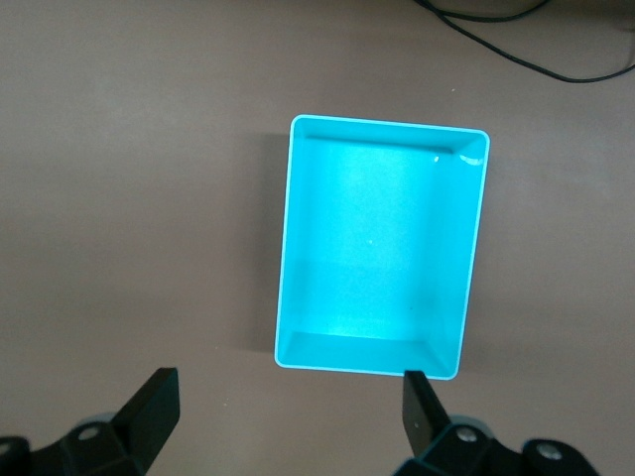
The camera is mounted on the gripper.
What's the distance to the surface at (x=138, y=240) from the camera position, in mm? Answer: 580 mm.
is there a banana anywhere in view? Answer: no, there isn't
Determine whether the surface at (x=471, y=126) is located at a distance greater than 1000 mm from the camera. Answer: no
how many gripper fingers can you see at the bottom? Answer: two
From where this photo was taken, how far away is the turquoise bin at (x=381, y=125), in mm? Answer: It's 464 mm away.
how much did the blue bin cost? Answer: i can't tell the price of the bin from a photo.
